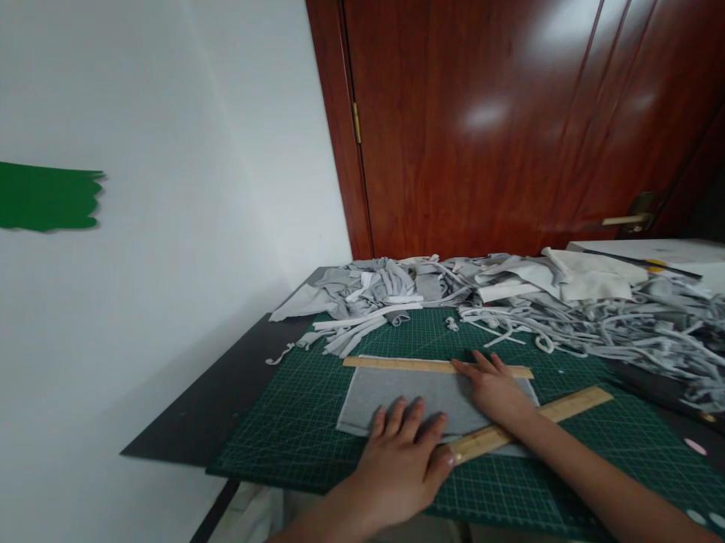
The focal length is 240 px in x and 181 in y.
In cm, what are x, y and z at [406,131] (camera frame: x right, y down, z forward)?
(13.5, -56.5, 72.3)

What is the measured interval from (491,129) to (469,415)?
3.005ft

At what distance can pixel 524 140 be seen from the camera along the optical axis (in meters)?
0.674

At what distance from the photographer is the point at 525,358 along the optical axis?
428mm

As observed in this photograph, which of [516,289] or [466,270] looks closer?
[516,289]

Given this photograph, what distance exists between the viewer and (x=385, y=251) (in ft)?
3.157

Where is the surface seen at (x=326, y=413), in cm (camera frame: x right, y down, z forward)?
(-5.4, 29.3, 36.8)

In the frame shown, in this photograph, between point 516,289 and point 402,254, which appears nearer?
point 516,289

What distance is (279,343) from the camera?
531 millimetres

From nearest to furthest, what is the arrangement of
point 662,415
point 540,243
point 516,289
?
point 662,415 < point 516,289 < point 540,243

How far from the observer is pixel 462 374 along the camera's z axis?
15.89 inches

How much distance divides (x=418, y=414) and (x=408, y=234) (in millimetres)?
735

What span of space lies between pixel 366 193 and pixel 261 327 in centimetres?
65.8

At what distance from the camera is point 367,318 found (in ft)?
1.882

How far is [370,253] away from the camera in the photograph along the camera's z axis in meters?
0.960

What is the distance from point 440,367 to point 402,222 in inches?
25.95

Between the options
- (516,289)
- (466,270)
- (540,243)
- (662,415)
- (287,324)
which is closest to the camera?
(662,415)

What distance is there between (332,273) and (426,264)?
1.043 feet

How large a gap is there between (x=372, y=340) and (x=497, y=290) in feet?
1.075

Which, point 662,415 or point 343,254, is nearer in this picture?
point 662,415

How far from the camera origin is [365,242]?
0.931 metres

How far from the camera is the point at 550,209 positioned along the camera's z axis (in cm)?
75.5

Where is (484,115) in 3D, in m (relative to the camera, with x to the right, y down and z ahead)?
(0.341, -0.580, 0.658)
